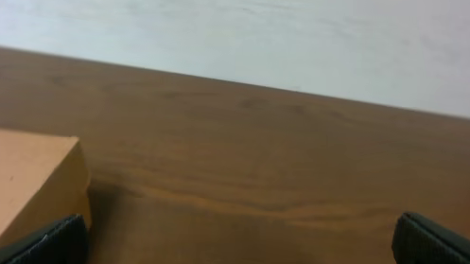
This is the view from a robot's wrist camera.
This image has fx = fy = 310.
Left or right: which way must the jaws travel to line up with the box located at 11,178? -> left
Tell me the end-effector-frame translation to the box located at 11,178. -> left by 140 mm, then down by 39 mm, then forward by 87 mm
